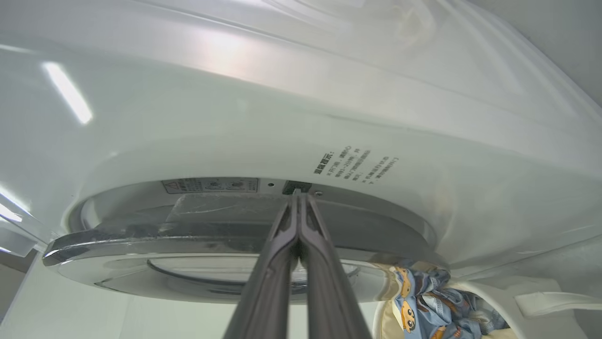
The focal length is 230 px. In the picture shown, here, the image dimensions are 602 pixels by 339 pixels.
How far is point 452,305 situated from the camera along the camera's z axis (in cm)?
35.6

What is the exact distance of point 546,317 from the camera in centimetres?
25.3
